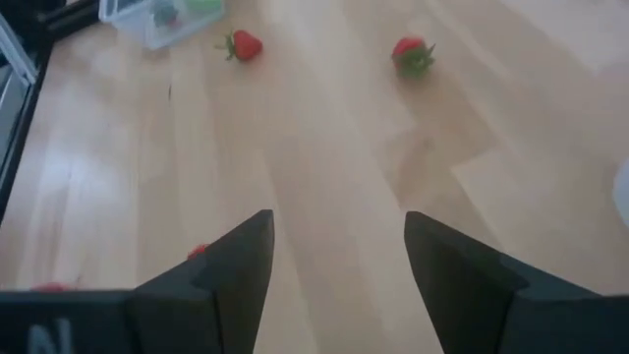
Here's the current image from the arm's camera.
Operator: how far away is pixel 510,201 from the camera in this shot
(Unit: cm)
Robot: 22.9 cm.
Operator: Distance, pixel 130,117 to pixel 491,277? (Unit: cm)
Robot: 45.1 cm.
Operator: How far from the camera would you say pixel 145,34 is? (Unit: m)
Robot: 0.445 m.
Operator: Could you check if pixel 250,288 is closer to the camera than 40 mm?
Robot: No.
